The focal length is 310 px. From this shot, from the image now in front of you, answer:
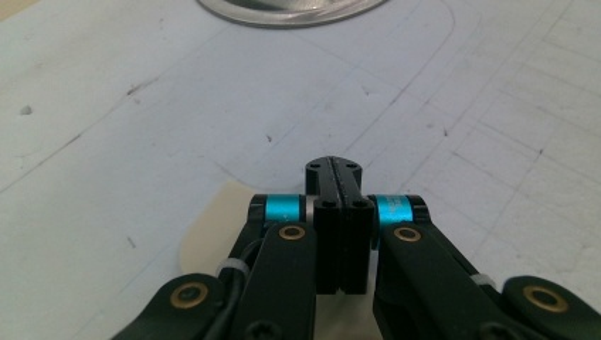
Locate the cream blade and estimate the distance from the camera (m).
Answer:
(213, 227), 0.112 m

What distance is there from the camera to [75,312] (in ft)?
0.336

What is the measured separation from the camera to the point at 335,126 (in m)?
0.129

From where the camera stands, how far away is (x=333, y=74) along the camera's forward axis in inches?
5.66

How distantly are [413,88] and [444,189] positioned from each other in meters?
0.049

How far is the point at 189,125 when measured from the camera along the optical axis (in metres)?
0.138

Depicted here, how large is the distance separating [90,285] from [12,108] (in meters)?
0.114

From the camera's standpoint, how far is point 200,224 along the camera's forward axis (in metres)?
0.113

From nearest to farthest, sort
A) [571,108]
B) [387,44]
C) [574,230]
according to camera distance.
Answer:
1. [574,230]
2. [571,108]
3. [387,44]

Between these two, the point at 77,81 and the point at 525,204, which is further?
the point at 77,81

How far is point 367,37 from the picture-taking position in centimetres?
15.4

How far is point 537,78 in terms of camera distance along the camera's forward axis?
0.427 feet

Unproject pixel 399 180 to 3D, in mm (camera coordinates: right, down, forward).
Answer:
(36, 4, 114)

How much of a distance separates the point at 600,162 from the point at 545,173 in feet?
0.065

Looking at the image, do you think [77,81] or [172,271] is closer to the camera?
[172,271]

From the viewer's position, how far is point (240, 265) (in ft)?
0.210

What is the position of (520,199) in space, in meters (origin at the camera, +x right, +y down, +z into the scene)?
(0.076, 0.010, 0.106)

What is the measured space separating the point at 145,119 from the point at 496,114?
0.500ft
